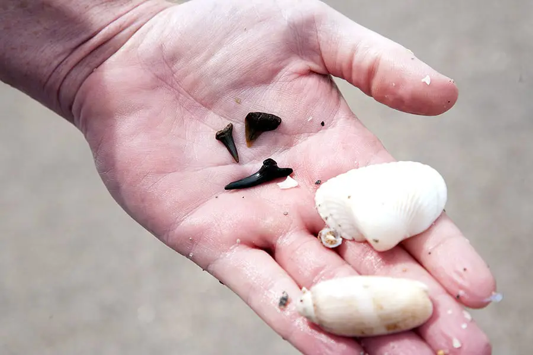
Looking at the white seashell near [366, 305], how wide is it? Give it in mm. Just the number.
20

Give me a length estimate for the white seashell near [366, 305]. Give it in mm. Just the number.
47

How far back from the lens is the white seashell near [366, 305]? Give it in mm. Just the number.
258

